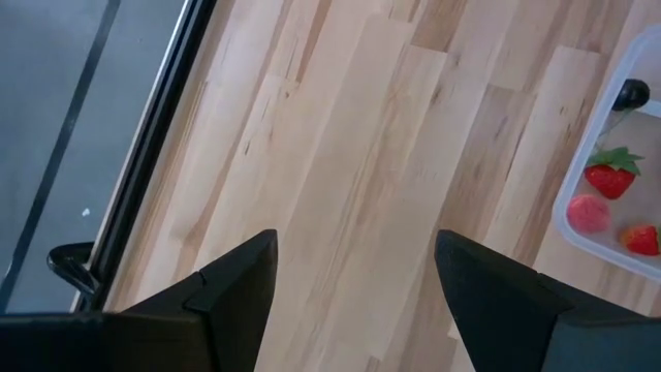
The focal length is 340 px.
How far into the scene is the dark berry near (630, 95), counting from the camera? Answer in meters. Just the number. 0.263
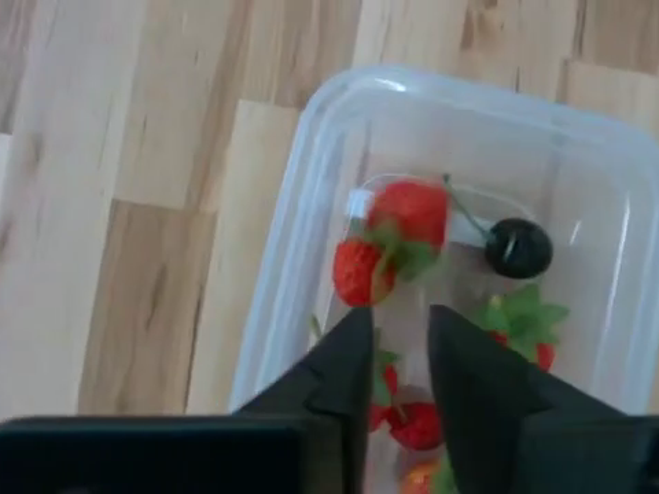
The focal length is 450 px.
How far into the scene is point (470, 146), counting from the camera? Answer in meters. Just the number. 0.186
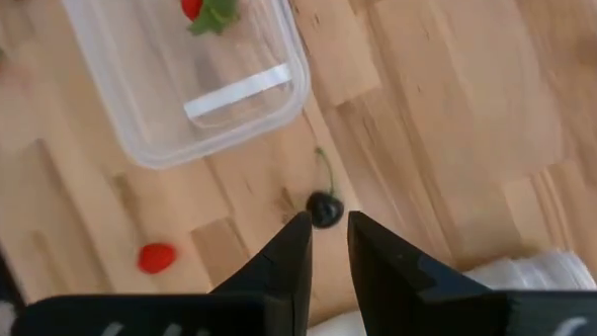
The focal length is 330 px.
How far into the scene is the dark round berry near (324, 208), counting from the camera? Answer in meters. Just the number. 0.224
